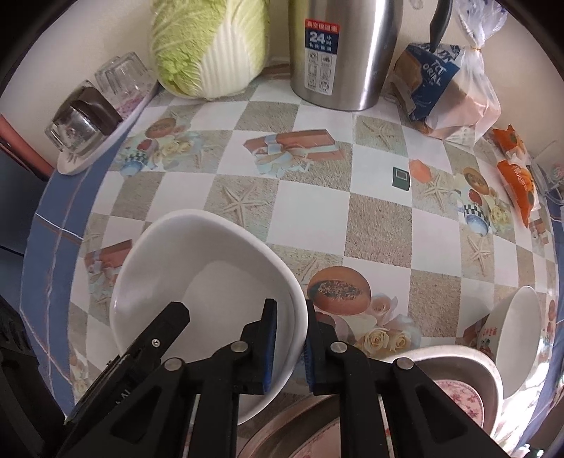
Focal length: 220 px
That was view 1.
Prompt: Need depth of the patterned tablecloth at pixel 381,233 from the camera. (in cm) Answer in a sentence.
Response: It's about 18.0 cm away.

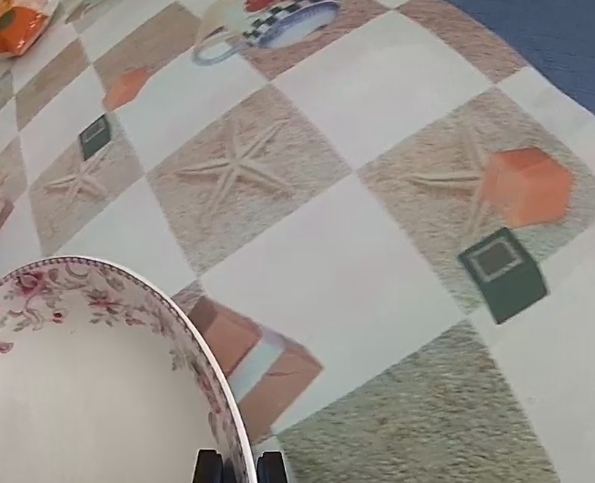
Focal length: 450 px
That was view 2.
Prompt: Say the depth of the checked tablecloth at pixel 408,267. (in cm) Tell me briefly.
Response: 13.2 cm or so.

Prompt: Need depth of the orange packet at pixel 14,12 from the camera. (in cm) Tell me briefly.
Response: About 28.6 cm from the camera.

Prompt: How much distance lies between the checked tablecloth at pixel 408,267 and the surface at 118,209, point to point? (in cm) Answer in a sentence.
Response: I get 12.3 cm.

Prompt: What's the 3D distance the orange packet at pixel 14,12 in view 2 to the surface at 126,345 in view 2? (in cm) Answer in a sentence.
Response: My estimate is 32.5 cm.

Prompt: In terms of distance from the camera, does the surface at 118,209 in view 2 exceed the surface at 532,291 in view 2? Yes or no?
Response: yes

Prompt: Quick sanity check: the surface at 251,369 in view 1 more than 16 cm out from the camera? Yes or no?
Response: no

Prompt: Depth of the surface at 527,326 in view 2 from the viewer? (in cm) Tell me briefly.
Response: Estimated at 11.4 cm.

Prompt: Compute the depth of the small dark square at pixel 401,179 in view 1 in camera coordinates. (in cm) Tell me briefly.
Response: Estimated at 19.2 cm.

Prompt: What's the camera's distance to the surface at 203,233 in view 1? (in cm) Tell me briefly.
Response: 11.8 cm or so.

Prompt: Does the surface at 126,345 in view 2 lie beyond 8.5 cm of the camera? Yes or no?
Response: yes

